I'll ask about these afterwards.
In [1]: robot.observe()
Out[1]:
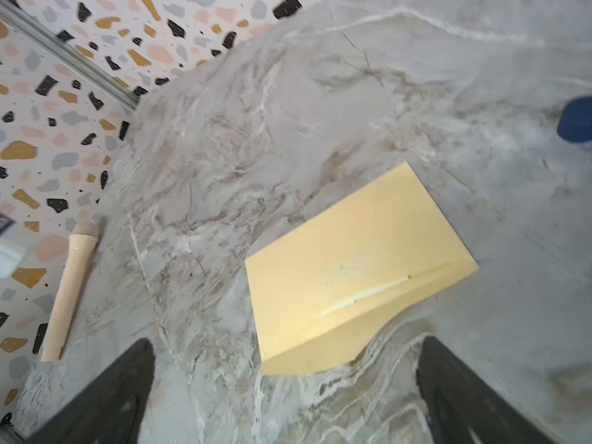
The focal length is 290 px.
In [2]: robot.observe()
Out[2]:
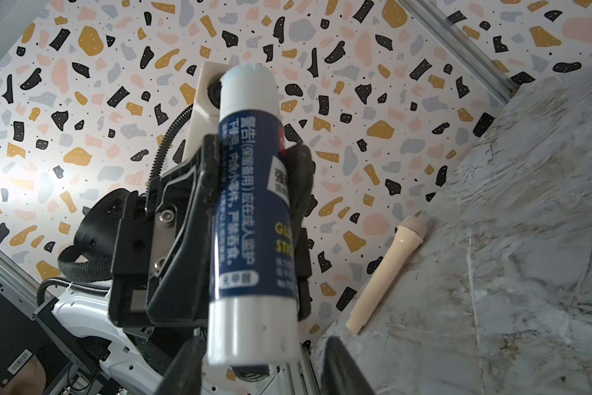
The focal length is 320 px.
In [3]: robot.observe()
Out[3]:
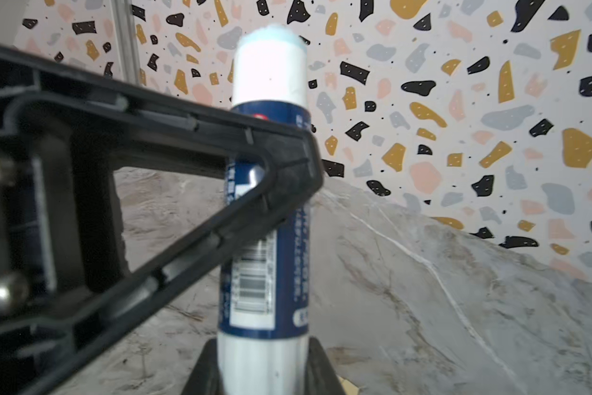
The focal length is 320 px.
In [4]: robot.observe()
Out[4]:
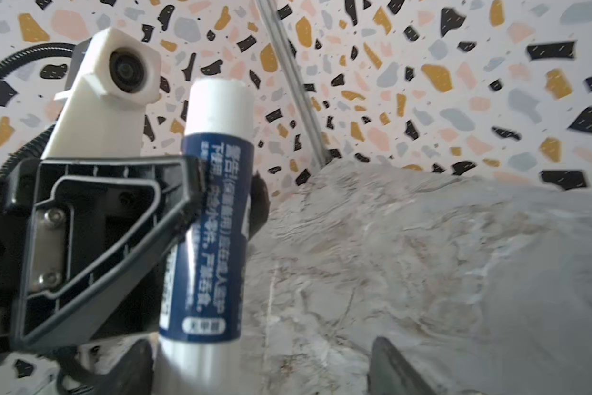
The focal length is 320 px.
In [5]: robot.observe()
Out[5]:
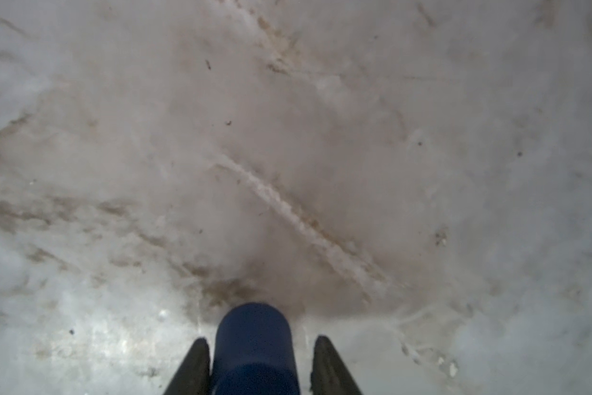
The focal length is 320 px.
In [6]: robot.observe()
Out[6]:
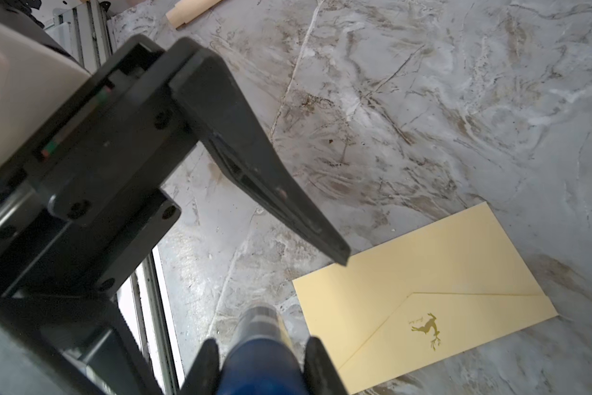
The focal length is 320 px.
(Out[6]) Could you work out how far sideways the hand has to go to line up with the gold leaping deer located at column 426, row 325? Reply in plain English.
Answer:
Around 16.1 centimetres right.
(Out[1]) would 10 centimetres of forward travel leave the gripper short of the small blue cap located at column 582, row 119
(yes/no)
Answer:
yes
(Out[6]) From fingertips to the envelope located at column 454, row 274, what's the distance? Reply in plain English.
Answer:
Approximately 30.1 centimetres.
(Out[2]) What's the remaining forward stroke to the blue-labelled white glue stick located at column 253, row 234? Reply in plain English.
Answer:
Looks like 1.3 centimetres.
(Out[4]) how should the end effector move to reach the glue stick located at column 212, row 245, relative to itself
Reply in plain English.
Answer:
About 1.3 centimetres left, 2.8 centimetres up and 1.3 centimetres forward.
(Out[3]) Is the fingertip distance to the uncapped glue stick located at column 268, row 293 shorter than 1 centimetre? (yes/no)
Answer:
no
